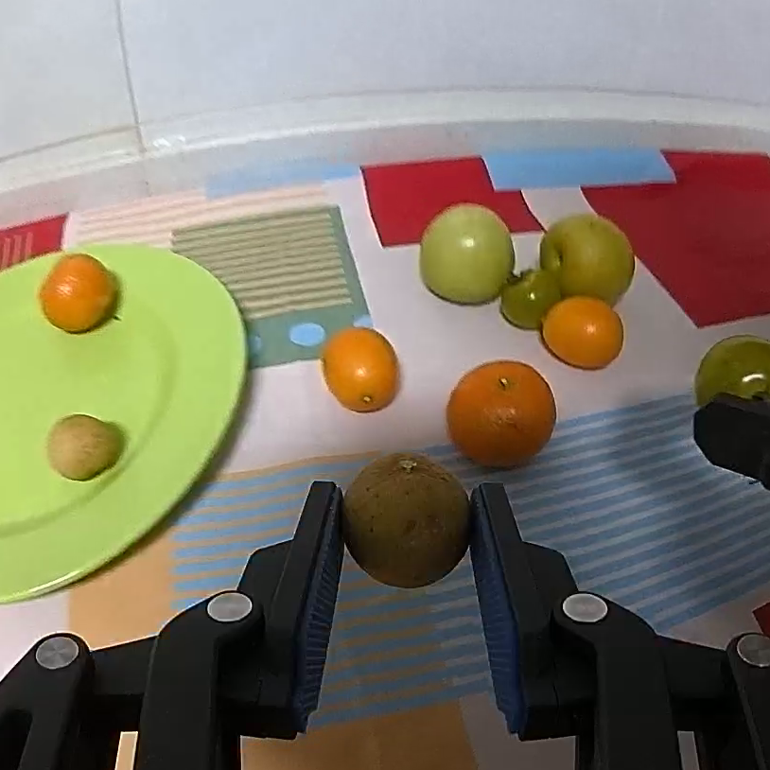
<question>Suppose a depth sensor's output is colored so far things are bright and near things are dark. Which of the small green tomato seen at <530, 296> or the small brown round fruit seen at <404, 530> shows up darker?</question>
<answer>the small brown round fruit</answer>
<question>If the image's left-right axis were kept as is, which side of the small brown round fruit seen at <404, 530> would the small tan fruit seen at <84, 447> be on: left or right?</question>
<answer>left</answer>
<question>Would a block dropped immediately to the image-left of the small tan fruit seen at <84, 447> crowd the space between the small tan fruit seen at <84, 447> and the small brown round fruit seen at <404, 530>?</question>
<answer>no</answer>
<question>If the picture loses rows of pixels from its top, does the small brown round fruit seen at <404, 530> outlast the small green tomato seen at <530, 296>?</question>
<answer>yes</answer>
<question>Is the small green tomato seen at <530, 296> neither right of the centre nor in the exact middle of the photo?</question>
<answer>no</answer>
